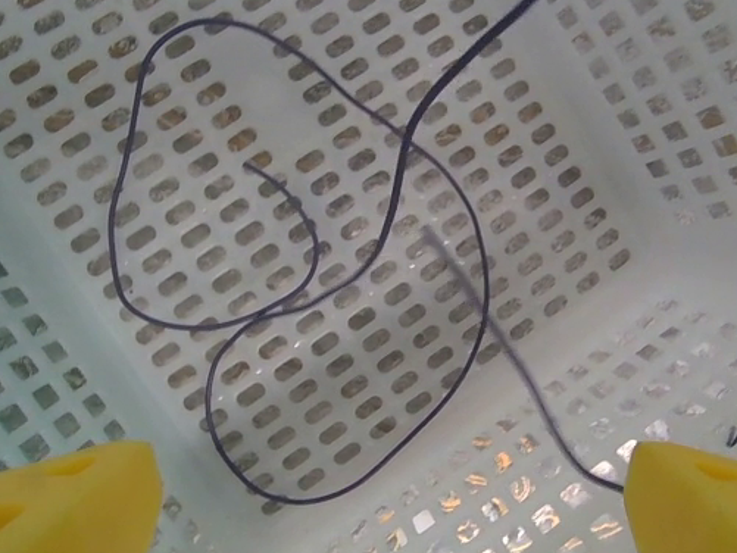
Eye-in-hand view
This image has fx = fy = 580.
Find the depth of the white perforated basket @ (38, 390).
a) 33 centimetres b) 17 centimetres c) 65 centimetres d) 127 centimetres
b) 17 centimetres

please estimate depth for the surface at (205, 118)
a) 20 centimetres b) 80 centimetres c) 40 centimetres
a) 20 centimetres

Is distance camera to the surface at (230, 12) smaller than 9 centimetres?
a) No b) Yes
a) No

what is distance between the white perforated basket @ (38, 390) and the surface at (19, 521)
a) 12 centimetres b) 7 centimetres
a) 12 centimetres

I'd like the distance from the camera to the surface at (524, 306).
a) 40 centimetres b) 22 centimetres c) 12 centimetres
b) 22 centimetres

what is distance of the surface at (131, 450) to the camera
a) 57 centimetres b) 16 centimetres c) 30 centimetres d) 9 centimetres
d) 9 centimetres

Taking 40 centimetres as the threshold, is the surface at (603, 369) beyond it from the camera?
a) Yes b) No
b) No

